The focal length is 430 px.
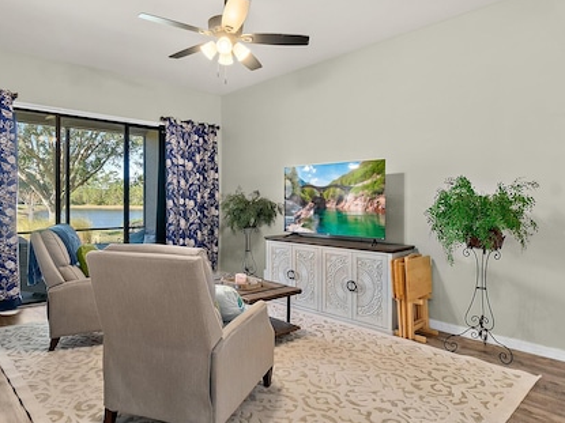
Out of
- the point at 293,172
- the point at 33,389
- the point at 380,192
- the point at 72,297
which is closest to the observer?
the point at 33,389

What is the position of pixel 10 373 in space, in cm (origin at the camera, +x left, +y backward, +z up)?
(184, -296, -110)

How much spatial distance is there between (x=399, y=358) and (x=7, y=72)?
4.81m

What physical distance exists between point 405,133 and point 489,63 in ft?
3.08

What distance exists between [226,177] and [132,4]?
3080 mm

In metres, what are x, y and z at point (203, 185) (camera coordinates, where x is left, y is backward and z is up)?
(1.12, -6.14, 0.37)

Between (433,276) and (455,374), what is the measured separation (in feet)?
3.86

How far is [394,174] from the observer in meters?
4.22

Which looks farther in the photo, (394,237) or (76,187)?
(76,187)

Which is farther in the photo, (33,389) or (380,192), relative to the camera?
(380,192)

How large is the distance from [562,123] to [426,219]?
1332 millimetres

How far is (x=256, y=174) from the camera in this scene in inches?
231

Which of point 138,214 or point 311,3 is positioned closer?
point 311,3

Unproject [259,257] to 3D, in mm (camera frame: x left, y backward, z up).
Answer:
(307, -5843, -629)

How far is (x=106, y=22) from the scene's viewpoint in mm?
3902

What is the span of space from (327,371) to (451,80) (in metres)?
2.70

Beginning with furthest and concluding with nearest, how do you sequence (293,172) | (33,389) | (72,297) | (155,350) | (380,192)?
(293,172) → (380,192) → (72,297) → (33,389) → (155,350)

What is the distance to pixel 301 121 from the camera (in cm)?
523

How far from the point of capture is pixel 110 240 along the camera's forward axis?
18.2ft

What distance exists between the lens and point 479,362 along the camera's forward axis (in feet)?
10.1

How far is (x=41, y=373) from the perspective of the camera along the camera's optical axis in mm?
2960

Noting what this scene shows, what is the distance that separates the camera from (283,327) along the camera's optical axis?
3684mm

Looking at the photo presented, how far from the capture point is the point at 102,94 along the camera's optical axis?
209 inches
